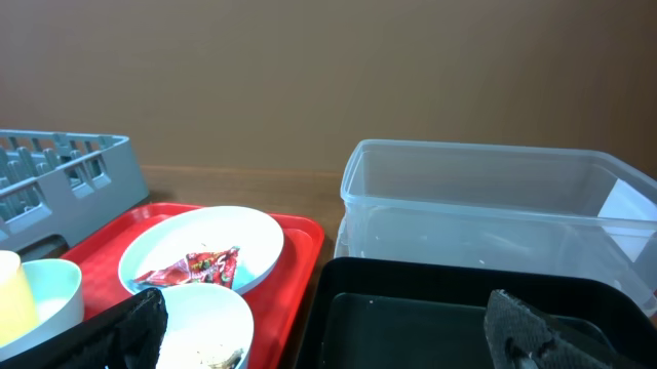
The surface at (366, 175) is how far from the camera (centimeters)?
47.5
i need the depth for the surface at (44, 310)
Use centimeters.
32.6
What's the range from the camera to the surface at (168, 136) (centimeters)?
66.7
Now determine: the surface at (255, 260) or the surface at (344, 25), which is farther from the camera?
surface at (344, 25)
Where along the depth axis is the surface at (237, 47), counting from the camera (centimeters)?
56.9
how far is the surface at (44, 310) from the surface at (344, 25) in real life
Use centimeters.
52.7
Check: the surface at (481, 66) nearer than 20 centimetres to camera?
nope
